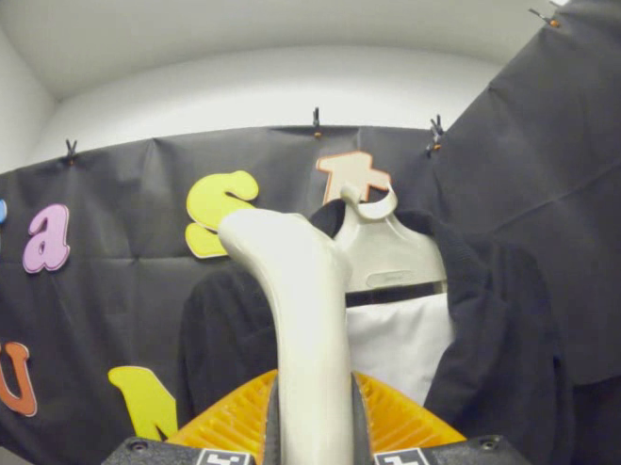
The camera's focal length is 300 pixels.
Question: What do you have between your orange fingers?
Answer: A white, smooth object with a bent top

Question: Is the spot at x=304, y=360 at a shallower depth than point x=293, y=84? Reply YES or NO.
Answer: YES

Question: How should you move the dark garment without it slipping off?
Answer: Lift it by its hanger and keep it upright so the fabric stays on.

Question: I want to know how far point x=354, y=235 is from the camera.
Answer: 11.6 inches

Question: distance from camera to the dark jacket at x=510, y=350?
Answer: 8.2 inches

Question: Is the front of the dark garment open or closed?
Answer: Open

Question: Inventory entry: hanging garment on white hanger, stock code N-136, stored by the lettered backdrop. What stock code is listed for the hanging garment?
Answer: N-136

Question: How far is it from the spot at x=304, y=360 over to the dark jacket at x=510, y=350?
Answer: 8.5 inches

